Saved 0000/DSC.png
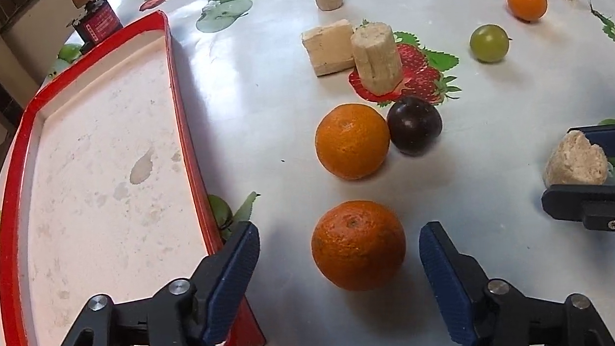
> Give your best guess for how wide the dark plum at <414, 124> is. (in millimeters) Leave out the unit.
27
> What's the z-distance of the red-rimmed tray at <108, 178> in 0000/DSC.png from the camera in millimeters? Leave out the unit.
167
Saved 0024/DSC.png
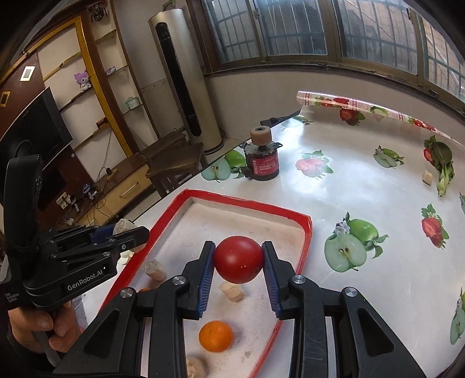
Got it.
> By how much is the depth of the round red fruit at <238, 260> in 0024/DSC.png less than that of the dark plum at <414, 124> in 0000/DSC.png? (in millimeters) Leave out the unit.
37
